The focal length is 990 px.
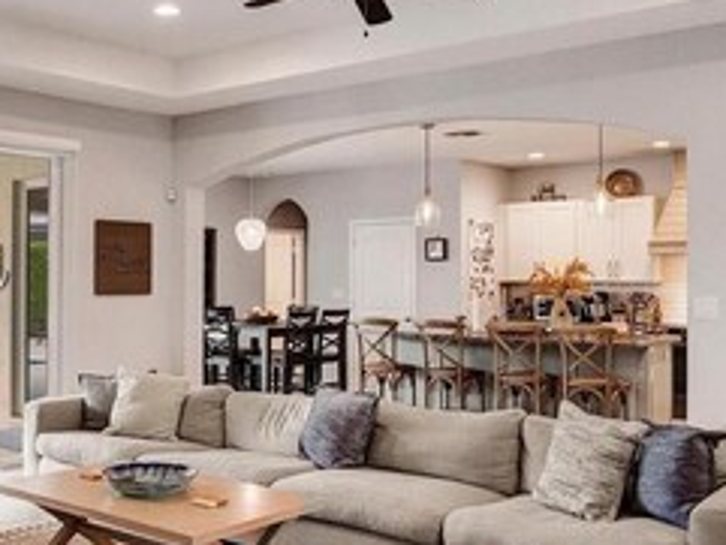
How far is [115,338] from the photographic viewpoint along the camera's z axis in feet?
24.6

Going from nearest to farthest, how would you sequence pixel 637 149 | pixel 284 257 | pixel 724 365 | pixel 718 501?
pixel 718 501
pixel 724 365
pixel 637 149
pixel 284 257

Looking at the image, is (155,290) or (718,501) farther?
(155,290)

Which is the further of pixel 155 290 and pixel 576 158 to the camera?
pixel 576 158

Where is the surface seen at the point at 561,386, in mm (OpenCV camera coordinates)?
(1344, 796, 7225)

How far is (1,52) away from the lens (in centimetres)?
597

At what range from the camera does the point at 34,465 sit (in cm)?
602

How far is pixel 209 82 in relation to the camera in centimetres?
705

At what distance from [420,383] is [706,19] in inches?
156

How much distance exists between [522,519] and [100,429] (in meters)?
2.91

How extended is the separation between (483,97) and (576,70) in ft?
1.99

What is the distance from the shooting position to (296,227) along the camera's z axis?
42.8ft

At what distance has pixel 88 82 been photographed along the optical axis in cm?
659

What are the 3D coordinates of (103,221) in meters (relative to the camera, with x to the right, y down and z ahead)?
(-2.00, -0.39, 7.39)

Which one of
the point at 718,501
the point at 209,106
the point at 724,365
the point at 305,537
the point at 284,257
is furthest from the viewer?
the point at 284,257

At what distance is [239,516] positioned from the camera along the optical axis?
12.0 ft

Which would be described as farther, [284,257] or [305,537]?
[284,257]

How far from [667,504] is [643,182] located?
7347 mm

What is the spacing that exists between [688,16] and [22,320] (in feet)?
15.6

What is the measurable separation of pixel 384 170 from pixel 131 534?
856 centimetres

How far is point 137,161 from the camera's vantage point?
7.70 m

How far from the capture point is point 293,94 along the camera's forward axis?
23.7ft

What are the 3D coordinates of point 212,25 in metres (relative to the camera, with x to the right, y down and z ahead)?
(-0.98, -1.60, 6.30)
